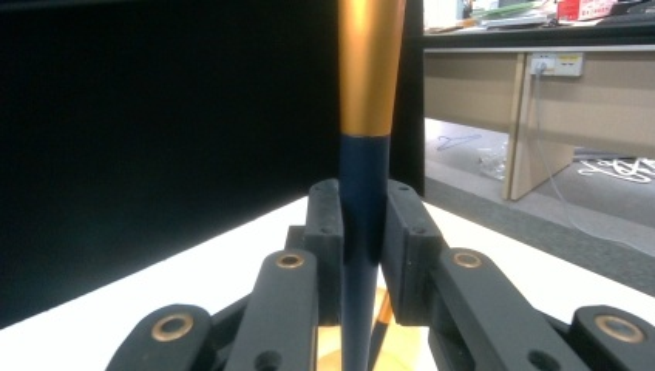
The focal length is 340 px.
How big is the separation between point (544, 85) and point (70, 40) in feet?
4.68

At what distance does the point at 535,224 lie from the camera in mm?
1443

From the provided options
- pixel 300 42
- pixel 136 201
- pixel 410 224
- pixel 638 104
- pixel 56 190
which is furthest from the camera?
pixel 638 104

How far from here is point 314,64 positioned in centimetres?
50.3

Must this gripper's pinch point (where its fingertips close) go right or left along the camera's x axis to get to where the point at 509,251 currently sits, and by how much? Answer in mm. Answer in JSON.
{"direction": "right", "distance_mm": 195}

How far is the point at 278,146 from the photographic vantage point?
0.51 meters

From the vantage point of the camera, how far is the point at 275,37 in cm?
45.5

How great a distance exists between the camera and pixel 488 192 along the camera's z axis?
1.66 metres

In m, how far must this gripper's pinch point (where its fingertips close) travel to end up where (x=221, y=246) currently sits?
0.35

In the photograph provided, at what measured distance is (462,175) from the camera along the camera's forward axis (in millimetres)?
1863

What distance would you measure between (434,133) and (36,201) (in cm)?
236.9

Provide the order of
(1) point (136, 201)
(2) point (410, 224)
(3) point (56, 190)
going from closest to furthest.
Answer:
(2) point (410, 224)
(3) point (56, 190)
(1) point (136, 201)

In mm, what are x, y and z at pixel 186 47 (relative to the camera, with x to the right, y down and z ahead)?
(-166, -163, 394)

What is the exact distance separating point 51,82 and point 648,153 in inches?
62.74

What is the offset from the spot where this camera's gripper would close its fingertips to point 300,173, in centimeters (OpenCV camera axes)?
(-5.1, -2.5, 42.7)

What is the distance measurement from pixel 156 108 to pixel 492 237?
0.43 meters

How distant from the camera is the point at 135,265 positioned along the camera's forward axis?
1.398ft

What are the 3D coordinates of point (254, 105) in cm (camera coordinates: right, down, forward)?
(-10.1, -11.0, 46.5)

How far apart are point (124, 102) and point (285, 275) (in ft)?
1.30

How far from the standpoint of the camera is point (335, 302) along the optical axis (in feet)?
0.26

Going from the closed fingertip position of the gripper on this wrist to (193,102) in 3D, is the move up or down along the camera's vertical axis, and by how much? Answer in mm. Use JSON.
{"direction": "up", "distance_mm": 109}

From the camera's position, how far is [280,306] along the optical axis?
2.20 inches

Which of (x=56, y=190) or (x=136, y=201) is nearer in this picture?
(x=56, y=190)

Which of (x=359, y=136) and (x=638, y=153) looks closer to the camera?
(x=359, y=136)

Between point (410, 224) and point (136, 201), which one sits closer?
point (410, 224)

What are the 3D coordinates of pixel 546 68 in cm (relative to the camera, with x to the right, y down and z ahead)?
(79.8, -42.5, 121.3)

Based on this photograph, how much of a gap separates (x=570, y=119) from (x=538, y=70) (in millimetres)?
223
